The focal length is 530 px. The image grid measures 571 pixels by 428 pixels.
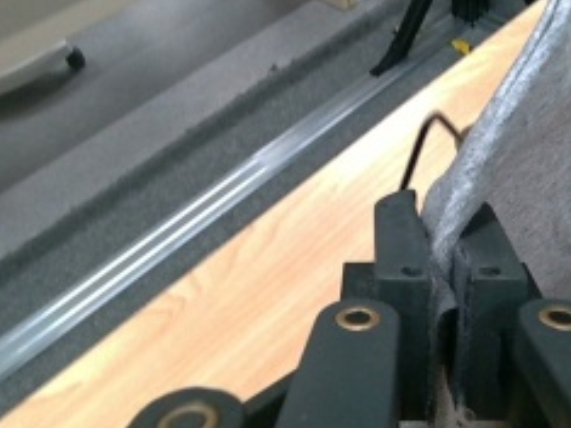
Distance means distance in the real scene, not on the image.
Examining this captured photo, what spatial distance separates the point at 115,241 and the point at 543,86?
1.23 m

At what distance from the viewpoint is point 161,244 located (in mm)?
1202

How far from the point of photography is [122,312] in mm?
1134

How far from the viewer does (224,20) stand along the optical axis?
1.70 metres

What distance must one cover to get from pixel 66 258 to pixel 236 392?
1012mm

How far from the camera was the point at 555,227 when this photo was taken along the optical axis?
14.5 cm

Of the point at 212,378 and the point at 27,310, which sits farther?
the point at 27,310

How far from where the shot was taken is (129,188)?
4.366 ft

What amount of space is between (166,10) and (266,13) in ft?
1.16

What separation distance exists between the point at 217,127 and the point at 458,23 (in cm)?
74.2

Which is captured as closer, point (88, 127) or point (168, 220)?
point (168, 220)

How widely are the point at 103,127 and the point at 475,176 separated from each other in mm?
1512

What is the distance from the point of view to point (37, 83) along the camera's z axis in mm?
1690

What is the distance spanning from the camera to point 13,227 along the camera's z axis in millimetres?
1346

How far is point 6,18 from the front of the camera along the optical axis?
111.6 cm

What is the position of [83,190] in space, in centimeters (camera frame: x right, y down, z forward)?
(-47.8, -5.7, 136.4)

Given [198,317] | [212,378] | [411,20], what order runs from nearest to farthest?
[212,378] → [198,317] → [411,20]

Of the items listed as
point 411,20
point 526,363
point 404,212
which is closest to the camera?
point 526,363

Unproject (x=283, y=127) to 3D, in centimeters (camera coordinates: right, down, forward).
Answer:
(-0.2, -21.7, 133.7)

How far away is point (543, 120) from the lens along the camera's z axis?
101mm

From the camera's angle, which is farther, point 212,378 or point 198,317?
point 198,317

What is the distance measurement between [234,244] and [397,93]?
1.02m

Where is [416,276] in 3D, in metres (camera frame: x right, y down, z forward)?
(0.020, 0.009, 0.078)
